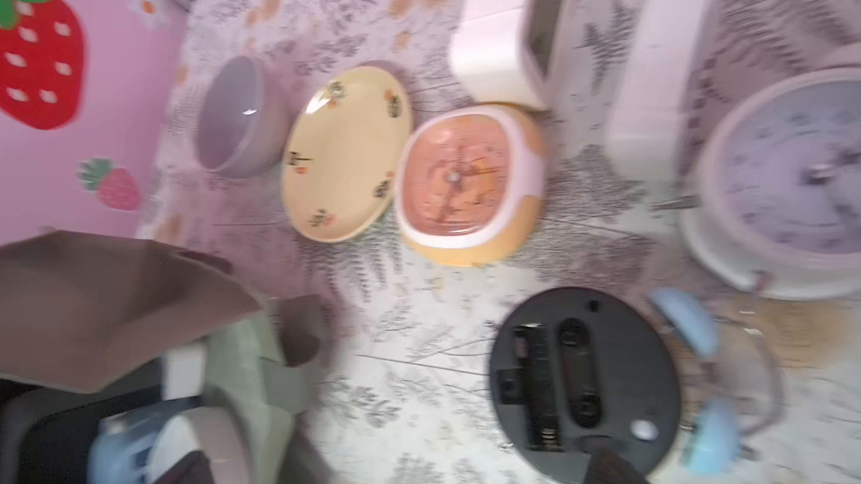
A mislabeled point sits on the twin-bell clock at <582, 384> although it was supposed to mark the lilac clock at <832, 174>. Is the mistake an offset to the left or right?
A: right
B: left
B
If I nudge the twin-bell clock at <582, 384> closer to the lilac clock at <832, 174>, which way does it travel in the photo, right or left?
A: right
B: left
A
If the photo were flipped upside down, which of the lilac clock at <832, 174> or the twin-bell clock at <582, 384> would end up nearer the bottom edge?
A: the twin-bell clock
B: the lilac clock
B
